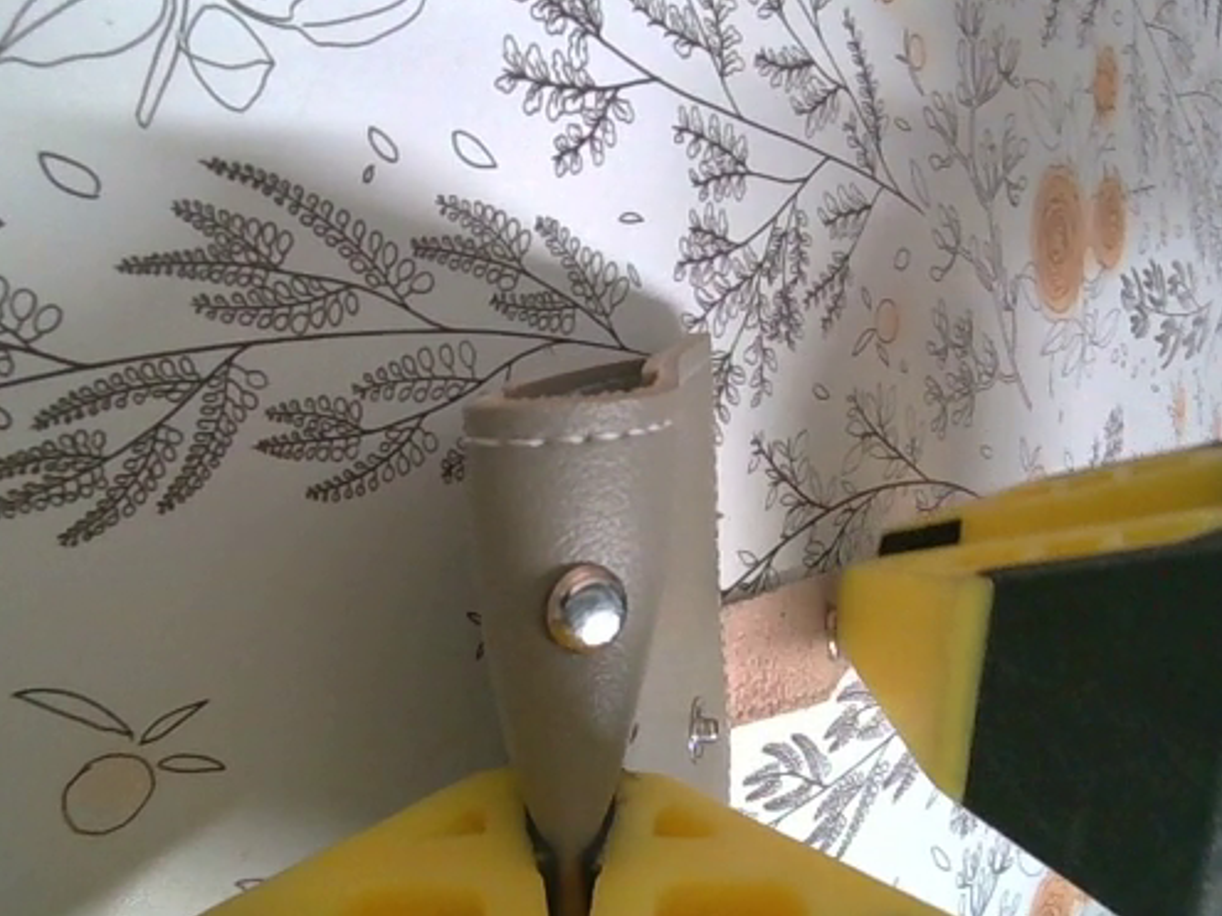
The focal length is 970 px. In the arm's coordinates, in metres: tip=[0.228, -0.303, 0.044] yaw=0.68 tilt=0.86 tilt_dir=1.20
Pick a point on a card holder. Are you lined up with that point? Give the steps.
Card holder: at (578, 596)
Spot straight below the gripper: (388, 751)
Error right in the image ~ -0.013 m, after correcting for the viewing angle (in raw pixels, the point is right of the landing spot)
Error up in the image ~ 0.026 m
Image right, in the arm's axes = (cos(yaw), sin(yaw)) = (cos(0.68), sin(0.68)) = (0.778, 0.629)
Image up, in the arm's axes = (-sin(yaw), cos(yaw)) = (-0.629, 0.778)
Move = error right * image right + error up * image up = -0.013 * (0.778, 0.629) + 0.026 * (-0.629, 0.778) = (-0.026, 0.012) m
New position = tip + move = (0.228, -0.303) + (-0.026, 0.012) = (0.202, -0.291) m
Length of the move = sqrt((-0.026)**2 + 0.012**2) = 0.029 m
Lined up (within 0.02 m)? 0.029 >= 0.02, so no
